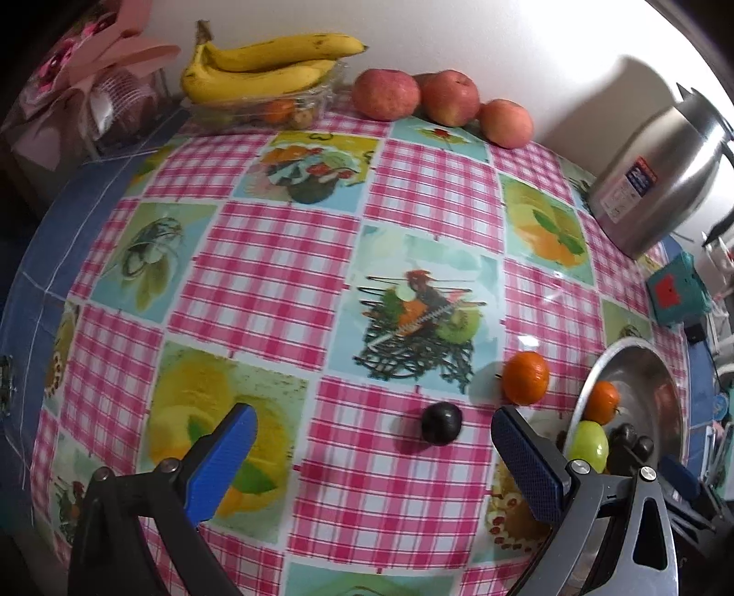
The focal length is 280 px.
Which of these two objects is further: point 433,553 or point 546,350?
point 546,350

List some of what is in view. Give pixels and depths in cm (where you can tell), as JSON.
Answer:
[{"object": "clear container", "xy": [275, 107]}, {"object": "single dark plum", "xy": [441, 422], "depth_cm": 15.0}, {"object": "checked tablecloth", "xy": [275, 256], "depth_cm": 19.5}, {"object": "loose orange", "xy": [525, 378], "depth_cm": 15.4}]

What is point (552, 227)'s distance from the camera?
9.33 inches

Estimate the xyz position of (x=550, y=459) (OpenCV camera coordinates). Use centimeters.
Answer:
(5.7, 4.4, 6.9)

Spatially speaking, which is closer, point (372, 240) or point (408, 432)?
point (408, 432)

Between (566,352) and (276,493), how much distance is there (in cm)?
23.9

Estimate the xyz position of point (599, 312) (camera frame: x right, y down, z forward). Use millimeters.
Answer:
(223, -10, 211)

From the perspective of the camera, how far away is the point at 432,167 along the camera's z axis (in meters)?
0.242

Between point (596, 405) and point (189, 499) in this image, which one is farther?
point (596, 405)

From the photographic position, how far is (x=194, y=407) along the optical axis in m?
0.154

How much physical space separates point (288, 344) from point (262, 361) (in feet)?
0.066

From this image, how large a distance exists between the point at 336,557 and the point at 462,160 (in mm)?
363

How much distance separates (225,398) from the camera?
0.522ft

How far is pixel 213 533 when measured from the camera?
124 mm

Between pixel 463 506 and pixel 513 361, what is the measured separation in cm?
10.1

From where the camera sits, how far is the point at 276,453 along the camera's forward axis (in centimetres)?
15.2

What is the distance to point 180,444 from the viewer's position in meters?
0.144

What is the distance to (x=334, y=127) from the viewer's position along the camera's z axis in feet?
0.847
